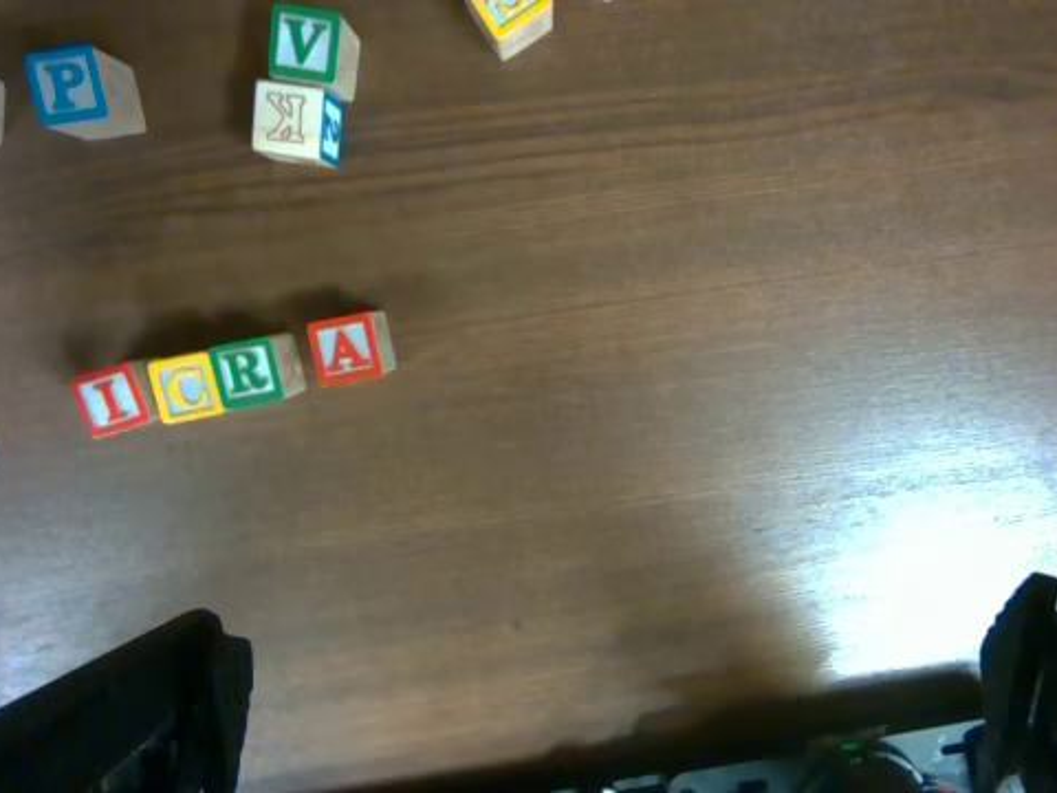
[INFO] required jaw opening for the red-marked cube @ [113, 395]: 3 cm
[INFO] viewer distance to the block @ [80, 78]: 31 cm
[INFO] lens-to-red-marked cube @ [113, 395] distance: 33 cm
